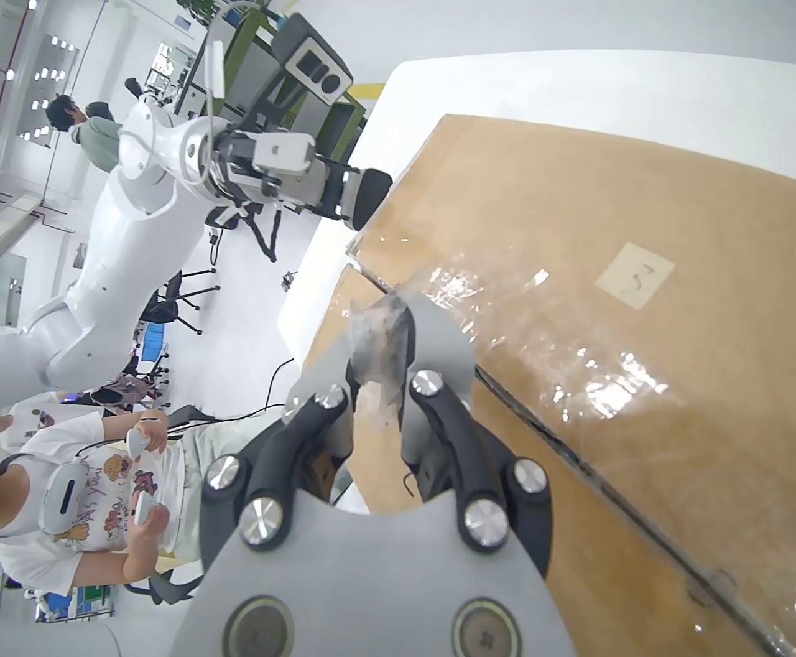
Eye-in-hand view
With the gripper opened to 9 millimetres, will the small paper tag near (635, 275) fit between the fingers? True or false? False
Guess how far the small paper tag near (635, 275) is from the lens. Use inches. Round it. 4 inches
